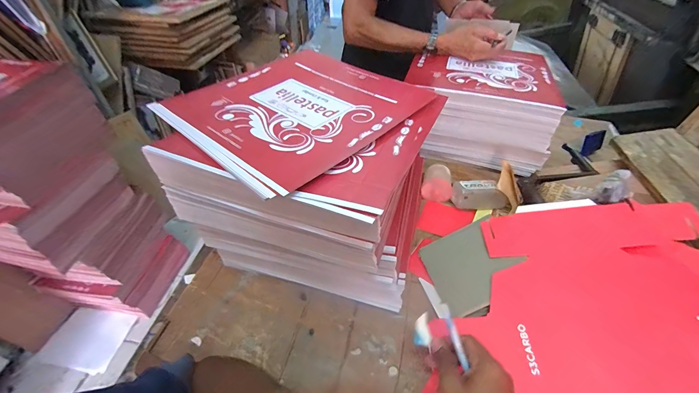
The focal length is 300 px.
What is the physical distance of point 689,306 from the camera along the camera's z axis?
16.17 inches

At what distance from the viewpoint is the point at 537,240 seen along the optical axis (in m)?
0.519

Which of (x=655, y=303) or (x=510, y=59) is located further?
(x=510, y=59)

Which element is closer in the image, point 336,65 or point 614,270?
point 614,270

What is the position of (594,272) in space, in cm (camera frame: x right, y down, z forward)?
(39.1, 12.2, 47.5)

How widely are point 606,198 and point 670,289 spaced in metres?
0.160

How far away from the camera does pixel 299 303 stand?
0.497 m

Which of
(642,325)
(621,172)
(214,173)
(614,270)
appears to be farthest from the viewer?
(621,172)

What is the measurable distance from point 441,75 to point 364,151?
1.340 feet

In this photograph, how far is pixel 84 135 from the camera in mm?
861

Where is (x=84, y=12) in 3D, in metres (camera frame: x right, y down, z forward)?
(-1.271, -0.887, 1.429)

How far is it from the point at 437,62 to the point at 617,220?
0.510 m

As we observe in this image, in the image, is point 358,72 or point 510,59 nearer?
point 358,72

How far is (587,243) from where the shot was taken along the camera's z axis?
49.4 centimetres

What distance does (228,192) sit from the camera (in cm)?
40.5

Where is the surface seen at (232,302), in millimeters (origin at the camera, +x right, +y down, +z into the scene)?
(-189, 171, 480)

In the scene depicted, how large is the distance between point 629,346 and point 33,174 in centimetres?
131.1

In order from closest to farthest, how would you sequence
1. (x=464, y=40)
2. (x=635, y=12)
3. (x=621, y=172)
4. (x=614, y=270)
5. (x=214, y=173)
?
(x=214, y=173) → (x=614, y=270) → (x=621, y=172) → (x=464, y=40) → (x=635, y=12)

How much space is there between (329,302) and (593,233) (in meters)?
0.454

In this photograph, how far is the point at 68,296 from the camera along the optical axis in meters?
1.184

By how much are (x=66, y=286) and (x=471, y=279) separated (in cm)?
148.2

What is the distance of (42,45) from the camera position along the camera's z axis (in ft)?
4.058

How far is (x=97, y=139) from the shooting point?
2.993 ft
